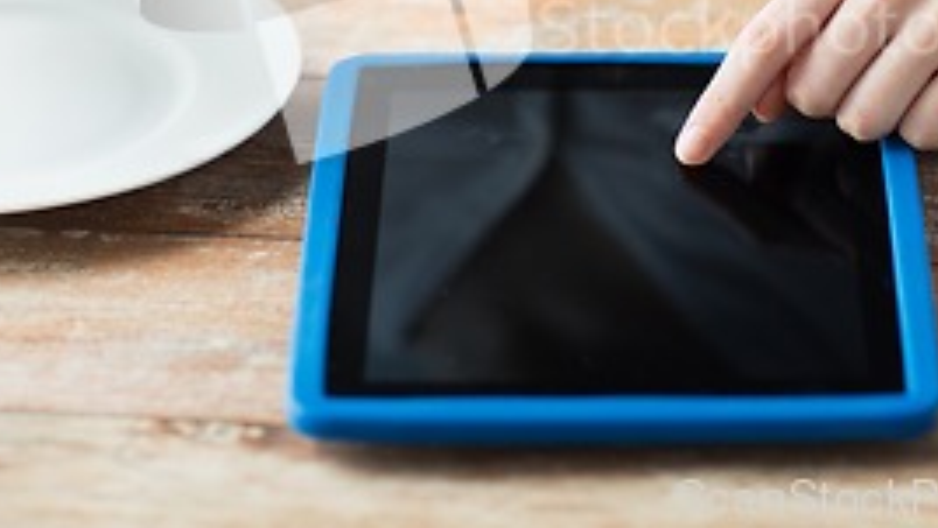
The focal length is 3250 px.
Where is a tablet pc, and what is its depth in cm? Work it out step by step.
Location: (600, 264)
Opposite edges: (306, 236), (929, 298)
Span in the image = sqrt((929 - 306)^2 + (298 - 236)^2) = 626 px
Real span ≈ 20.1 cm
Depth = focal length * real span / span in the image = 3250 * 20.1 / 626 = 104.4 cm
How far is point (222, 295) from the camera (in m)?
1.07
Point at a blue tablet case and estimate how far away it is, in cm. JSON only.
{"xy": [600, 403], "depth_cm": 97.7}
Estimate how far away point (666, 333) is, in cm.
101.3
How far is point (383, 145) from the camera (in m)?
1.13
